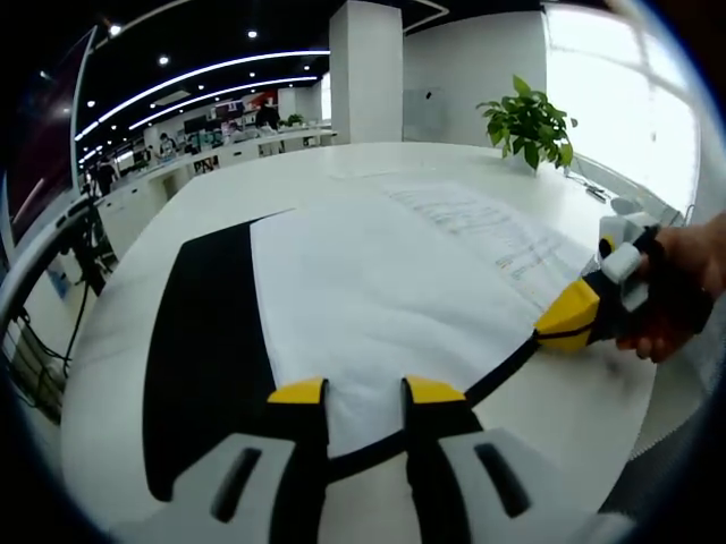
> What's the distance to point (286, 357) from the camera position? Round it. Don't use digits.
Fourteen centimetres
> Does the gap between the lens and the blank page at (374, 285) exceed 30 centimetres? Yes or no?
No
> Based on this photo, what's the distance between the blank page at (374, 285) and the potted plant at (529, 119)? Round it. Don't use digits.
Eighty-six centimetres
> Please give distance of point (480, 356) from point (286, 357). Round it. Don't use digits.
Twelve centimetres
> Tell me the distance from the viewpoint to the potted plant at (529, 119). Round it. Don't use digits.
Fifty-five centimetres
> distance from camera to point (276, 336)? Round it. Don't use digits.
Fifteen centimetres
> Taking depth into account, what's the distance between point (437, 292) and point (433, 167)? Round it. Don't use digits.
Fifty centimetres
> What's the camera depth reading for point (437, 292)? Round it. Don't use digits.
Seventeen centimetres
